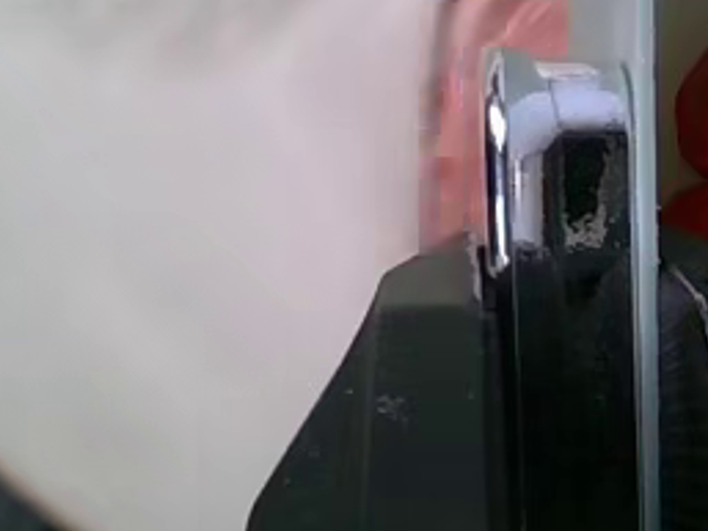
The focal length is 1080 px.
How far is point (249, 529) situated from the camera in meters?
0.065

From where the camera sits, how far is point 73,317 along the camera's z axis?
0.235 m

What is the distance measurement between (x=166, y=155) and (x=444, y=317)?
6.41 inches

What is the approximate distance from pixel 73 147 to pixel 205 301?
4.2 centimetres

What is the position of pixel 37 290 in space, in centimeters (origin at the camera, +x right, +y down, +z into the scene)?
(-6.6, 0.5, 23.5)

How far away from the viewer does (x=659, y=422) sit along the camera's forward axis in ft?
0.255

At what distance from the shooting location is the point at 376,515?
62 mm

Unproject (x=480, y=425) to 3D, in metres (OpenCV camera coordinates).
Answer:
(0.008, 0.010, 0.067)

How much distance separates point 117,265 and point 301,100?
5.2 cm

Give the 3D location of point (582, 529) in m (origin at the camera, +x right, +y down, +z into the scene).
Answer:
(0.017, 0.019, 0.079)

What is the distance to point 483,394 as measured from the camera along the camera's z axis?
0.070 m

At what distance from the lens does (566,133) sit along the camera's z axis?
0.251 feet

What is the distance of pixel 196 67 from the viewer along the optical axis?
230mm

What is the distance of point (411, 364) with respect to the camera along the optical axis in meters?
0.073

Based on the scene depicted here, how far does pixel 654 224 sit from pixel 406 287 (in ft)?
0.063

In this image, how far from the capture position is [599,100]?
7.7cm

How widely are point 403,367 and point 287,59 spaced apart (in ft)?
0.542
